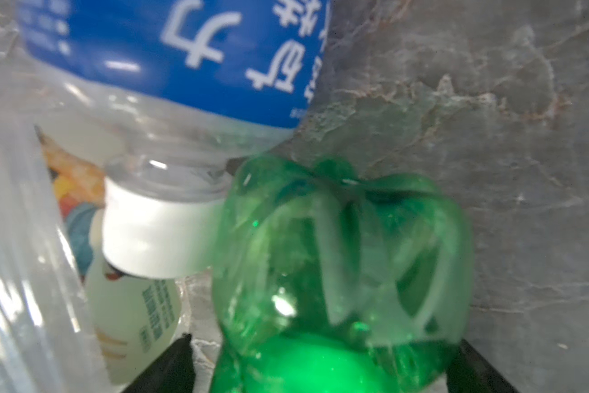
Input: Pulled directly away from the camera, would the white cap at <157, 235> lead the way ahead of the bottle at <175, 19>?
Output: Yes.
Input: Sliding the white cap at <157, 235> straight sideways out of the frame, which way is the shorter trip, left or right?
Output: Left.
Input: To make the bottle at <175, 19> as far from the camera as the white cap at <157, 235>, which way would the bottle at <175, 19> need to move, away from the camera or toward the camera?
Output: Away from the camera.
Input: Say someone nudges the white cap at <157, 235> straight toward the middle of the picture. Would it slide left or right?
Output: Right.
Input: If the camera had to face the bottle at <175, 19> squarely, which way would it rotate, right or left?
Output: Left.
